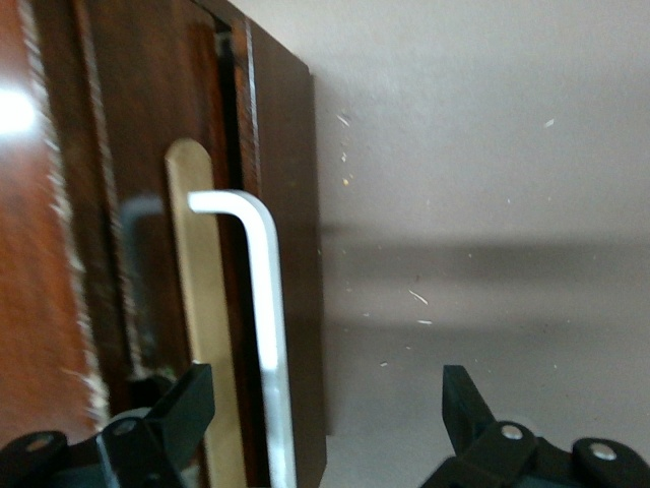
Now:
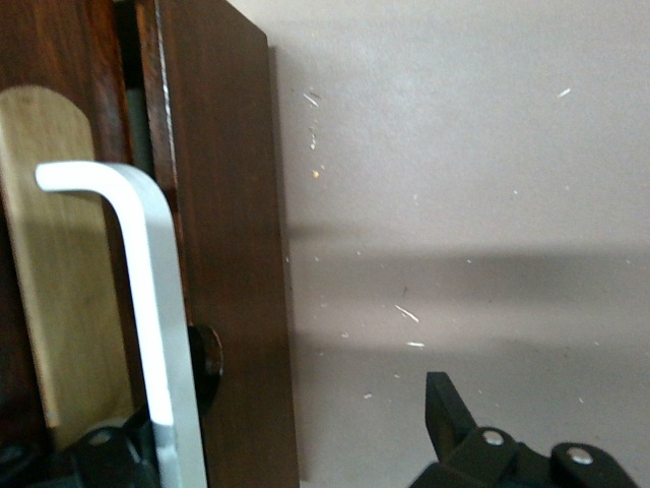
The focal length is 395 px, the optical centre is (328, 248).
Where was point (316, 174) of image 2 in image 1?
[346, 182]
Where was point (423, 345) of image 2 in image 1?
[430, 322]
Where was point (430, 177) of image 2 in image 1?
[440, 187]
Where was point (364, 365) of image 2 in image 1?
[381, 339]
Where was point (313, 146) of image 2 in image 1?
[344, 159]
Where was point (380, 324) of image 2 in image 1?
[395, 306]
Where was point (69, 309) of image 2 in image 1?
[199, 290]
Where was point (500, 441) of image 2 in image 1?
on the gripper
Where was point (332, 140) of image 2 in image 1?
[360, 154]
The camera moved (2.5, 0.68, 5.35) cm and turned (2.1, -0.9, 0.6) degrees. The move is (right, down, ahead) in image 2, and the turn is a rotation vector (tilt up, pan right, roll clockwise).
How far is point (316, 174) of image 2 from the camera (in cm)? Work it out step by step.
Same point in image 1: (346, 182)
Lens distortion: small
With the camera's turn undone = (346, 182) rotated by (-2.1, 0.9, -0.6) degrees = (351, 197)
Disparity in x = 351 - 316 = 35 px
Pixels from centre = 351 - 328 = 23 px
Depth = (focal length × move right - pixels from centre × move ahead) / disparity = (395 × 2.5 - 23 × 5.35) / 35 = (987.5 - 123.05) / 35 = 864.45 / 35 = 24.7 cm
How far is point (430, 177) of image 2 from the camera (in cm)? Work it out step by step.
Same point in image 1: (440, 187)
Lens distortion: small
With the camera's turn undone = (440, 187) rotated by (-2.1, 0.9, -0.6) degrees = (446, 200)
Disparity in y = 200 - 177 = 23 px
Pixels from centre = 200 - 248 = -48 px
Depth = (focal length × move down - pixels from centre × move ahead) / disparity = (395 × 0.68 - (-48) × 5.35) / 23 = (268.6 - (-256.8)) / 23 = 525.4 / 23 = 22.8 cm
